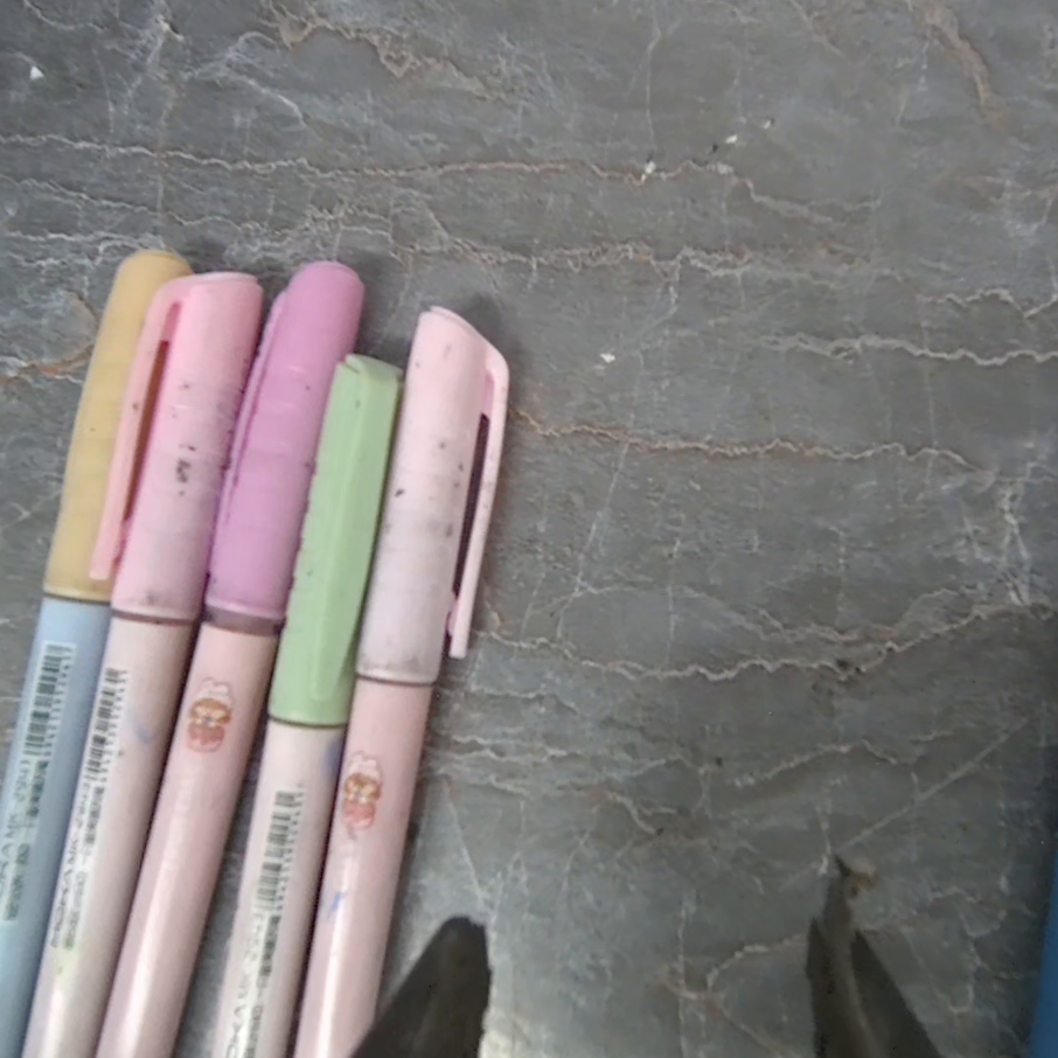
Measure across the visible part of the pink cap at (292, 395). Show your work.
Physical size ≈ 5.9 cm
Edges: (235, 614), (327, 263)
Apparent size = √((327 − 235)² + (614 − 263)²) = 363 px
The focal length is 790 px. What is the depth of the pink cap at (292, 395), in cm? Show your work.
Distance = focal length × physical size / apparent size = 790 × 5.9 / 363 = 12.8 cm
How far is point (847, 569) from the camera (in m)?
0.133
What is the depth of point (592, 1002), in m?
0.127
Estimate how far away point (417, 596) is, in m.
0.129
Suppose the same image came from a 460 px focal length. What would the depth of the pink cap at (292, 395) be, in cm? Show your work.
Distance = focal length × physical size / apparent size = 460 × 5.9 / 363 = 7.5 cm
